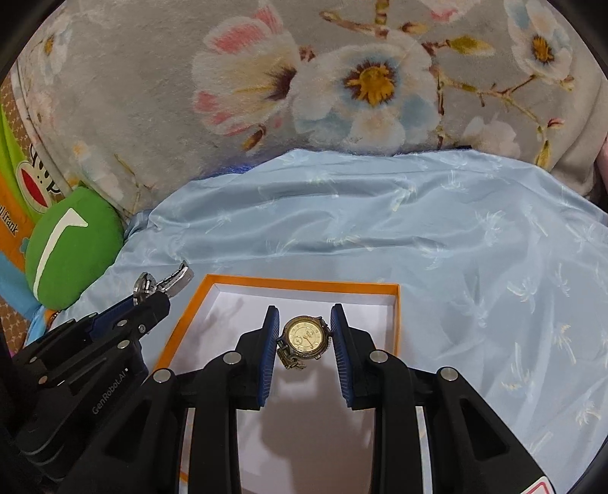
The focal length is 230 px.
Q: checking depth order, the spot at pixel (349, 87) or the spot at pixel (449, 299) nearer the camera?
A: spot at pixel (449, 299)
Q: From the camera's point of view, is the gold watch at pixel (306, 336) or the spot at pixel (235, 93) farther away?
A: spot at pixel (235, 93)
Q: Along the camera's viewing axis, how much farther is the spot at pixel (338, 147) than the spot at pixel (279, 371) (m)?
A: 0.147
Q: Work out how far the spot at pixel (167, 361) is from the camera's viewpoint. Give it in m.
A: 0.187
Q: Quick one: depth of the spot at pixel (122, 284) (m)?
A: 0.333
Q: How far would I have to move to get from the spot at pixel (167, 361) to the gold watch at pixel (306, 336) in a straight line (m)?
A: 0.174
